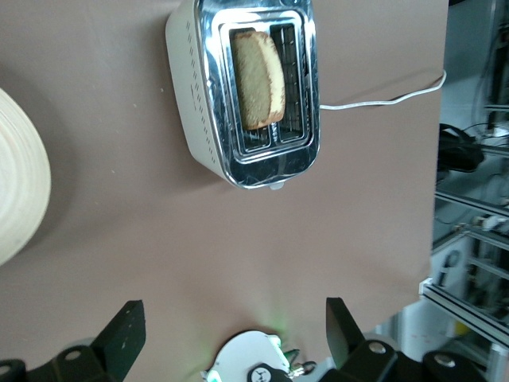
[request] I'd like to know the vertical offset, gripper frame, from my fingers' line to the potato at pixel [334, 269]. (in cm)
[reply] No potato in view.
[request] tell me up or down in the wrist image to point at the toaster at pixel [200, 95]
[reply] up
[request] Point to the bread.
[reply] [259, 79]
